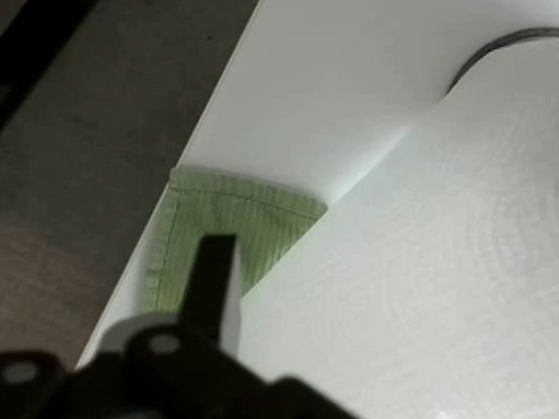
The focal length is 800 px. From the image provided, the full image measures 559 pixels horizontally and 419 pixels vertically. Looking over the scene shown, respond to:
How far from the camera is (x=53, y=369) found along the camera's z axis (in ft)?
0.365

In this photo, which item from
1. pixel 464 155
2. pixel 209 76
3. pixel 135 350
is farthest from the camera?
pixel 209 76

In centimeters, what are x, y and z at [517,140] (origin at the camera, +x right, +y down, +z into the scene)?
(9.2, -2.7, 30.4)

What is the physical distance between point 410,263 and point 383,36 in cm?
20.9

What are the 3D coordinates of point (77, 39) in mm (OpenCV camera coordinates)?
(-320, -270, 1275)

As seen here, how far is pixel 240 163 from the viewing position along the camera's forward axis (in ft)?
1.666

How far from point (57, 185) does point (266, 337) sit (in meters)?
0.946

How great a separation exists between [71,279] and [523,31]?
3.371 feet

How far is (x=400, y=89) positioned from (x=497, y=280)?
0.241 m

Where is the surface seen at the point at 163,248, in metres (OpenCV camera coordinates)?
(-0.072, 0.024, 0.506)

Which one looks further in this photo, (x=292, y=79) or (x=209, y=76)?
(x=209, y=76)

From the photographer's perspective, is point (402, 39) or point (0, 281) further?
point (0, 281)

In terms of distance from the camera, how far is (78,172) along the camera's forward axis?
1325 mm

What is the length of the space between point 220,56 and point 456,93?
863mm

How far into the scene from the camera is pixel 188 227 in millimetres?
503

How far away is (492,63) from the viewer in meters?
0.449

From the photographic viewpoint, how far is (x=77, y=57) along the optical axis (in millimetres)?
1281

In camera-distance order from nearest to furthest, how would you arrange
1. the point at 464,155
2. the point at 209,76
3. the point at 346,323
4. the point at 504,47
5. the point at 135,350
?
1. the point at 135,350
2. the point at 464,155
3. the point at 346,323
4. the point at 504,47
5. the point at 209,76

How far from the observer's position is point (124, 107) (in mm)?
1301

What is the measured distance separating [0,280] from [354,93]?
1.022 metres

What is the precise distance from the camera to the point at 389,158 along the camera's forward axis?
45.0 cm

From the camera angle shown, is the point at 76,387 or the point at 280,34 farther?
the point at 280,34

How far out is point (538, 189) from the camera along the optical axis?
0.275 metres
